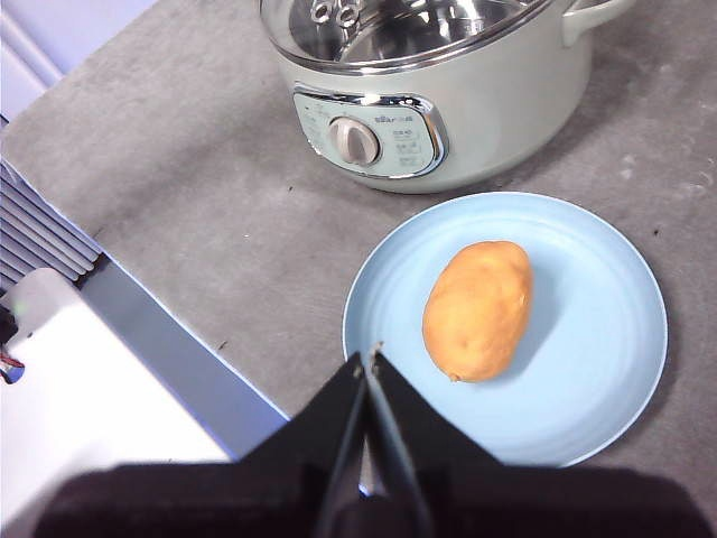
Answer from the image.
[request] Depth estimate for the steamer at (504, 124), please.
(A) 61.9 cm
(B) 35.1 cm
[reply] (B)
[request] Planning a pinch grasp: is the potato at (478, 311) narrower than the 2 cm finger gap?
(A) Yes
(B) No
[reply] (B)
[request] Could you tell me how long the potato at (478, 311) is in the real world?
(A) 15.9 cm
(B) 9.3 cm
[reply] (B)
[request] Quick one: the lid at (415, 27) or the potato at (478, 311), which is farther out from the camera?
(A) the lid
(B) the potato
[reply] (A)
